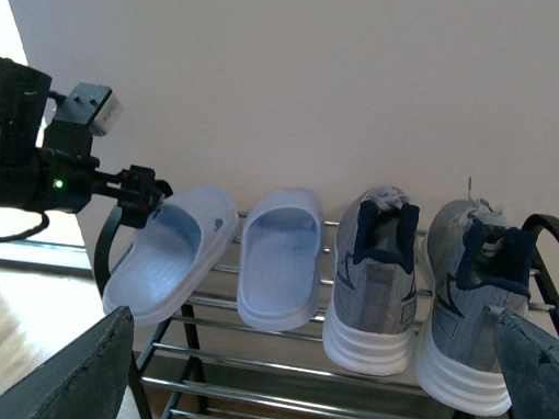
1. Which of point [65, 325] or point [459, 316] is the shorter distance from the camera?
point [459, 316]
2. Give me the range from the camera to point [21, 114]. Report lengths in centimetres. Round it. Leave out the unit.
32
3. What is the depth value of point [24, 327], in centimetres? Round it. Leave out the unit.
117
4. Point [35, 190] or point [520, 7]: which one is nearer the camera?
point [35, 190]
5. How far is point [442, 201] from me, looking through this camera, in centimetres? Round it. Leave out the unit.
59
